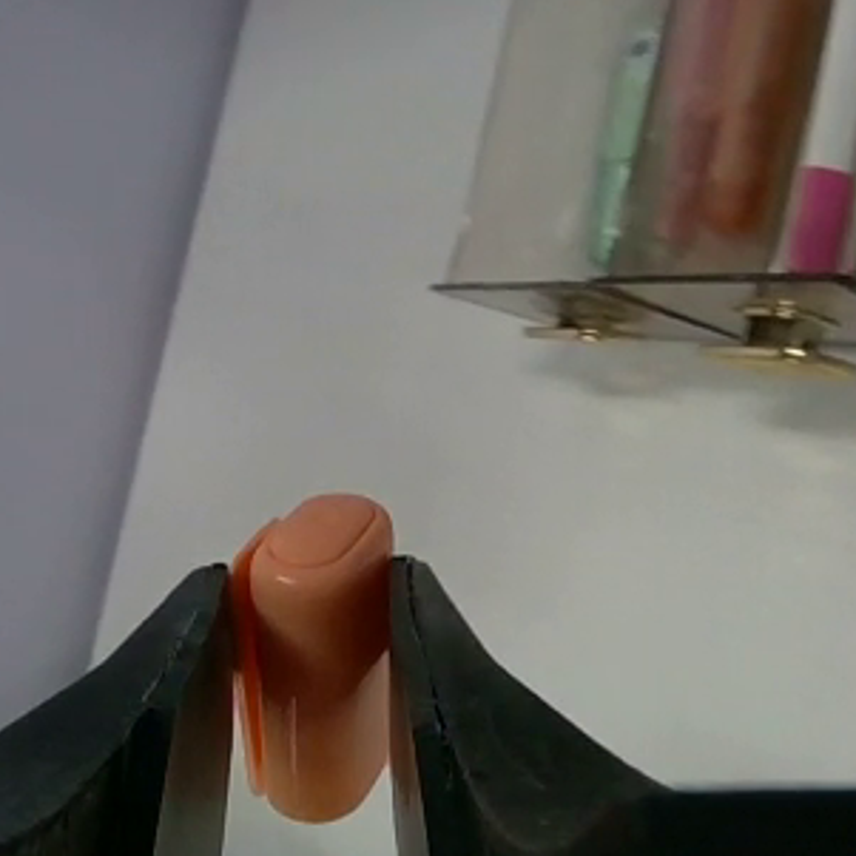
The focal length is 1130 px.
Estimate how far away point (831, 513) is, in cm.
29.6
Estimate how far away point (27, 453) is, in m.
0.754
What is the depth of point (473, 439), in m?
0.440
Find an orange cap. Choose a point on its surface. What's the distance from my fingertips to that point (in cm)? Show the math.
Where the fingertips would meet: at (312, 592), depth: about 14.9 cm
Orange cap: at (314, 689), depth: about 14.1 cm
Forward = object depth - fingertip depth = 14.1 - 14.9 = -0.8 cm
Right of the fingertips: about 0.0 cm
Down from the fingertips: about 1.1 cm
Distance = sqrt(forward^2 + right^2 + down^2) = sqrt((-0.8)^2 + 0.0^2 + 1.1^2) = 1.4 cm
